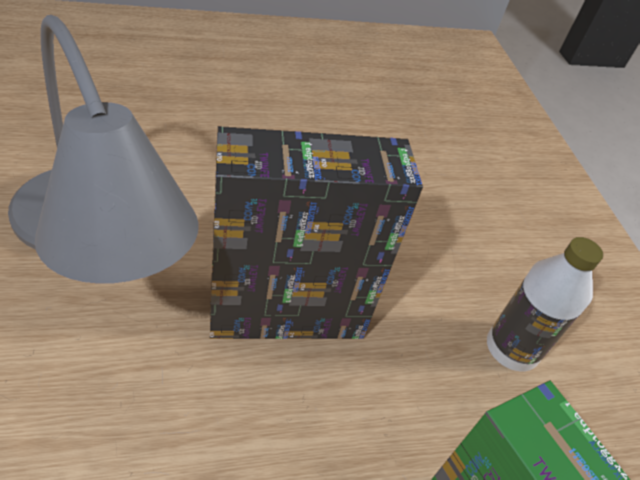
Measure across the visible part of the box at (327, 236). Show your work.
True span ≈ 15.8 cm
Endpoints: (213, 232), (402, 239)
Span in pixels = √((402 - 213)² + (239 - 232)²) = 189 px
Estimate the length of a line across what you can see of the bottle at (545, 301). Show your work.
True span ≈ 5.9 cm
Endpoints: (522, 282), (572, 323)
Span in pixels = √((572 - 522)² + (323 - 282)²) = 65 px
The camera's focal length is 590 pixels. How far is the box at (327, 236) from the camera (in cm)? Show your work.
Distance = focal length · true span / span in pixels = 590 · 15.8 / 189 = 49.3 cm
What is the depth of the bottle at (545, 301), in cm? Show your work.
Distance = focal length · true span / span in pixels = 590 · 5.9 / 65 = 53.6 cm
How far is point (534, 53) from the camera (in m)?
2.425
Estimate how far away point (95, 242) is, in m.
0.373
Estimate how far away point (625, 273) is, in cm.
74.6
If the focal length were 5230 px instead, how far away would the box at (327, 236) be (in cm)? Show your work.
Distance = focal length · true span / span in pixels = 5230 · 15.8 / 189 = 437.2 cm
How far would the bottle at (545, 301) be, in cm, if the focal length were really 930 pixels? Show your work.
Distance = focal length · true span / span in pixels = 930 · 5.9 / 65 = 84.4 cm
